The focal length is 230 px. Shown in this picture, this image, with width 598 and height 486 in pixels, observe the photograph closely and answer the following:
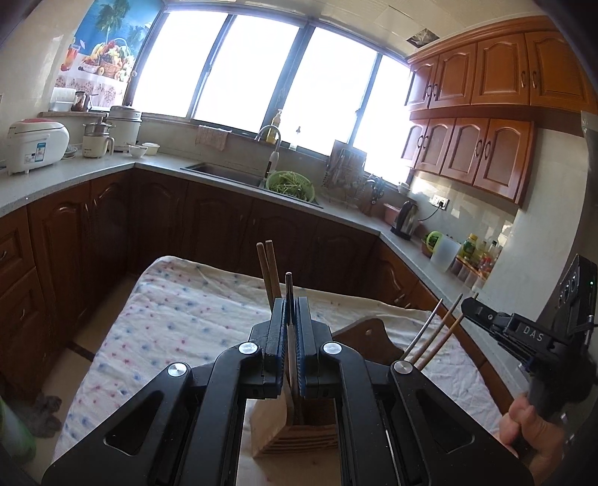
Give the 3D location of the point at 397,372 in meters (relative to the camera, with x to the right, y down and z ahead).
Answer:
(0.036, 0.042, 0.062)

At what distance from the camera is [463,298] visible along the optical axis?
690 mm

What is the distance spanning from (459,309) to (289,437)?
28.30 inches

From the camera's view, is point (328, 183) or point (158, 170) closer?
point (158, 170)

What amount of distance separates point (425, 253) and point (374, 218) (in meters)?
0.493

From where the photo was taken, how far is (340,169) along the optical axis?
4.702ft

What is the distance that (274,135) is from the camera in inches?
58.35

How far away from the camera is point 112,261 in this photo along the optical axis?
1038mm

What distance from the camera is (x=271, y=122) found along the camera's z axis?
1461 millimetres

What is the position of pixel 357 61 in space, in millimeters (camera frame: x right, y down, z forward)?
(593, -1557, 1421)

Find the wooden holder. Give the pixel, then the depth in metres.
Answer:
(295, 430), 0.132 metres

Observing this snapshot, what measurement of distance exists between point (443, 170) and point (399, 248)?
610 mm

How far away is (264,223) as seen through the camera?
117.6cm

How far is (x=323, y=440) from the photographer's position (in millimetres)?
157

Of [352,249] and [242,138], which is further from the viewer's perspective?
[242,138]

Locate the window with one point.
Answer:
[262,71]

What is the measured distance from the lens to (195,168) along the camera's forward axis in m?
1.249

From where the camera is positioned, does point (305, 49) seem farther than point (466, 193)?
Yes

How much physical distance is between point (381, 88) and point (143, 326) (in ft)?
7.126

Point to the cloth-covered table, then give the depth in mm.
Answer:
[168, 322], 315 mm
